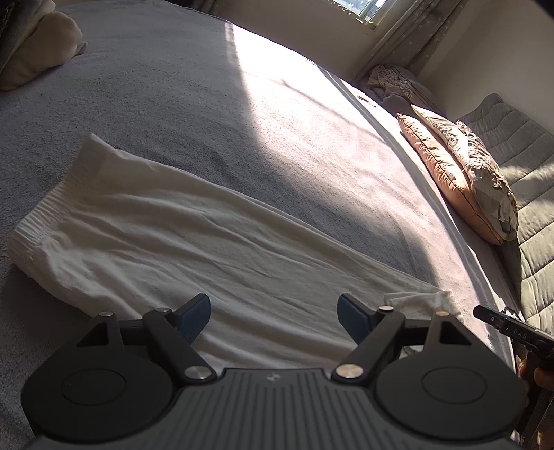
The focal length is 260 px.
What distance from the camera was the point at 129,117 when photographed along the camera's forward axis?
241mm

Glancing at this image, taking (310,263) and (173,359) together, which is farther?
(310,263)

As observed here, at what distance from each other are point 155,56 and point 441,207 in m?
0.804

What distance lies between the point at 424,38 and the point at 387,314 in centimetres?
259.4

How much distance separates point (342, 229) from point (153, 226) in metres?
0.215

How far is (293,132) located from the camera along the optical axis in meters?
0.409

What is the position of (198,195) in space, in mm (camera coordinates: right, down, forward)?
(-64, -34, 215)

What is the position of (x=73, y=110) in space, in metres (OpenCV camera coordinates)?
(-0.233, -0.146, 0.206)

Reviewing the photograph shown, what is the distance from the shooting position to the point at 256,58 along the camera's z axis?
656mm

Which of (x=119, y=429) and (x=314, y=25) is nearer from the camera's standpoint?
(x=119, y=429)

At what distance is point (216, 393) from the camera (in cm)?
5.3

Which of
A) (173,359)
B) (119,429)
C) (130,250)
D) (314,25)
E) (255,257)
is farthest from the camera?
(314,25)

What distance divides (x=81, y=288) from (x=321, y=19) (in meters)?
2.459

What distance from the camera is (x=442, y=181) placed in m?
0.703

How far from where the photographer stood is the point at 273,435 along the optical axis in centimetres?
4.0

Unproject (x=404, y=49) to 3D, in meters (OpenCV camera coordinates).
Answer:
(1.164, -1.638, 1.611)

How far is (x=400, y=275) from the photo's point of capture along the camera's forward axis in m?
0.306

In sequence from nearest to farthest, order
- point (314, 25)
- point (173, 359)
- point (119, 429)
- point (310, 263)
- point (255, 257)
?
point (119, 429) < point (173, 359) < point (255, 257) < point (310, 263) < point (314, 25)

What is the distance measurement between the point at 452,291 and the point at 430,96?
174.8 centimetres

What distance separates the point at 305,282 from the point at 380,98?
1.845 meters

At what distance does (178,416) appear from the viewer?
0.044 metres

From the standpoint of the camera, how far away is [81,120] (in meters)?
0.204

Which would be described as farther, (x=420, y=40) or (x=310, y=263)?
(x=420, y=40)
